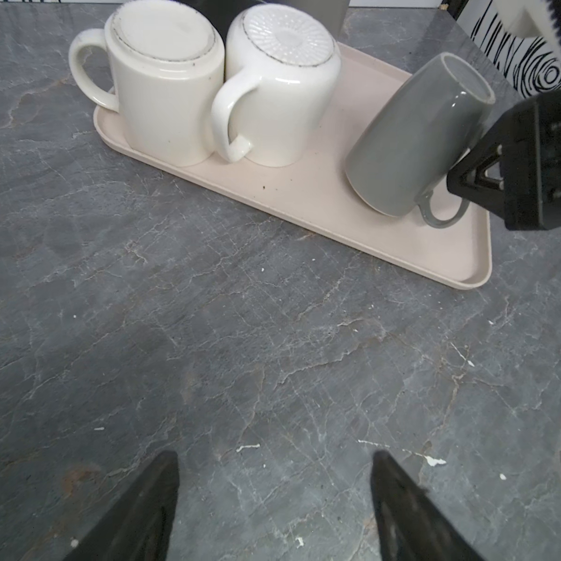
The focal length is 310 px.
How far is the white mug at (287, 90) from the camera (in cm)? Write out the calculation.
Physical size: about 8.4 cm
Opposite edges: (225, 76), (330, 100)
Size in the image = sqrt((330 - 225)^2 + (100 - 76)^2) = 108 px
Depth = focal length * physical size / size in the image = 310 * 8.4 / 108 = 24.1 cm
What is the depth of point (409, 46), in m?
0.455
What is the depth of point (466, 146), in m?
0.249
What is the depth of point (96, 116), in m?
0.265
